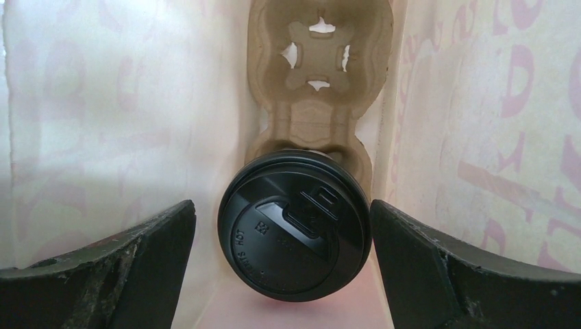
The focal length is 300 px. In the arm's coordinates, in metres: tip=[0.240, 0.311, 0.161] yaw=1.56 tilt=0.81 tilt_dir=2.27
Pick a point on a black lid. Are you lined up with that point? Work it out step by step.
Black lid: pixel (293, 215)
Going straight down, the gripper lands at: (282, 207)
Offset right in the picture ≈ 0.000 m
Offset up in the picture ≈ -0.001 m
Picture right, in the arm's axes = (cos(yaw), sin(yaw)) = (cos(1.56), sin(1.56)) = (0.011, 1.000)
Picture up, in the arm's axes = (-sin(yaw), cos(yaw)) = (-1.000, 0.011)
Move = offset right * picture right + offset up * picture up = 0.000 * (0.011, 1.000) + (-0.001) * (-1.000, 0.011) = (0.001, 0.000) m
Goal = tip + move = (0.240, 0.311) + (0.001, 0.000) = (0.241, 0.311) m
Distance to move = sqrt(0.001^2 + 0.000^2) = 0.001 m
Lined up (within 0.02 m)? 0.001 < 0.02, so yes
